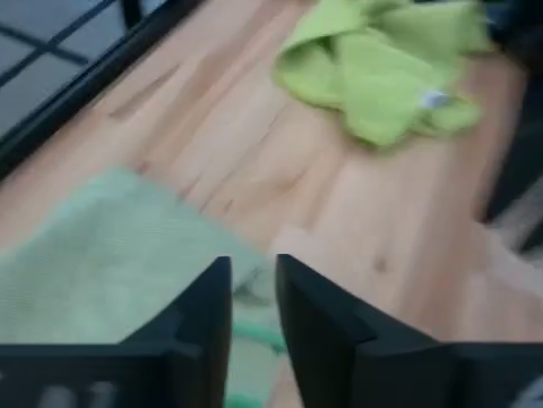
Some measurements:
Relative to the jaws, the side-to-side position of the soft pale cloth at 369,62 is 12.7 centimeters to the right.
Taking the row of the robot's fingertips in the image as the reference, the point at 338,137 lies above it.
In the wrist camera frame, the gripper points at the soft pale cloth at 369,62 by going up.
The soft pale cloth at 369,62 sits 33.2 centimeters from the camera.
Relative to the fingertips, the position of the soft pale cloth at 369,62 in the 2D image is higher.
